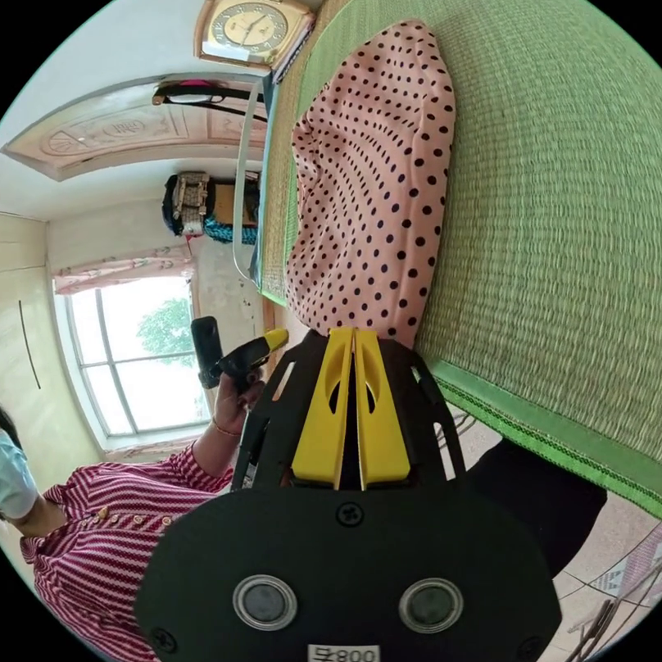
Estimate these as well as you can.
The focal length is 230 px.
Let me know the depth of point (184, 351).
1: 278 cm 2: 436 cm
1
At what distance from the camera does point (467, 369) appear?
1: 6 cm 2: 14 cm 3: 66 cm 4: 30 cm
2
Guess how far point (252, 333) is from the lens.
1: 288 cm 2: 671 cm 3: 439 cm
1
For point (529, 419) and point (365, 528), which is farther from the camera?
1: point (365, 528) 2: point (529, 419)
2
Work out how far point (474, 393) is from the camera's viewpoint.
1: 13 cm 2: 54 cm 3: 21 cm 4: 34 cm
1
